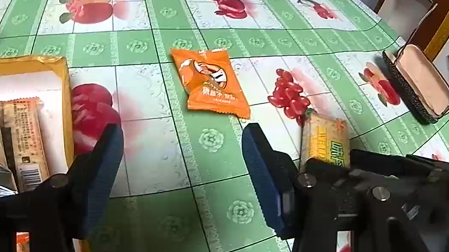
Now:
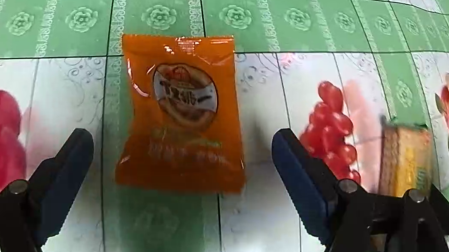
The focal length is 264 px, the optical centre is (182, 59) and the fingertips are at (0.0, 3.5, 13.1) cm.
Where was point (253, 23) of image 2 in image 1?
[232, 45]
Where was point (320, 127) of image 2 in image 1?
[282, 88]
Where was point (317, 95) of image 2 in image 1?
[277, 74]
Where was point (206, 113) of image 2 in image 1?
[221, 82]
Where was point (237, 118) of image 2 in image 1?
[238, 83]
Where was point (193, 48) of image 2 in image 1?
[208, 55]
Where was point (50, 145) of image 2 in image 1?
[136, 108]
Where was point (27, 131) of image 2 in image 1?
[118, 103]
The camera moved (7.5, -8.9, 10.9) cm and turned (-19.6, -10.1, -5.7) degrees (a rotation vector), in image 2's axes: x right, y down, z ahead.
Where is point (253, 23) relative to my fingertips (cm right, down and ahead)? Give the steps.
Match in image 1: (232, 45)
Lens distortion: small
With the camera's turn undone = (232, 45) rotated by (19.6, 10.1, 5.7) degrees = (295, -46)
Shift in y = -46 - 23 = -69 px
Pixels from centre = -46 - 59 = -105 px
Depth = (focal length · move down - pixels from centre · move ahead) / shift = (264 · (-8.9) - (-105) · 10.9) / (-69) = (-2349.6 - (-1144.5)) / (-69) = -1205.1 / (-69) = 17.5 cm
Right of the camera = (x - centre x) · depth / focal length = (253 - 182) · 17.5 / 264 = 4.7 cm
Down from the camera = (y - centre y) · depth / focal length = (23 - 59) · 17.5 / 264 = -2.4 cm
Offset = (right, down, depth) - fingertips = (4.7, -2.4, 17.5) - (0.0, 3.5, 13.1) = (4.7, -5.9, 4.4) cm
Is that point where the fingertips would close? no
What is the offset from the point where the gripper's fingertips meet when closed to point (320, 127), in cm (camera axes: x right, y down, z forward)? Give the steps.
Match in image 1: (282, 88)
Lens distortion: significant, but it mostly cancels in the depth
With the camera's turn undone = (282, 88) rotated by (19.6, 10.1, 5.7) degrees = (343, 8)
Shift in y = 8 - 127 = -119 px
Pixels from centre = 8 - 59 = -51 px
Depth = (focal length · move down - pixels from centre · move ahead) / shift = (264 · (-8.9) - (-51) · 10.9) / (-119) = (-2349.6 - (-555.9)) / (-119) = -1793.7 / (-119) = 15.1 cm
Right of the camera ≈ 8.9 cm
Down from the camera ≈ 4.4 cm
Offset = (right, down, depth) - fingertips = (8.9, 4.4, 15.1) - (0.0, 3.5, 13.1) = (8.9, 0.9, 2.0) cm
Is that point where the fingertips would close? no
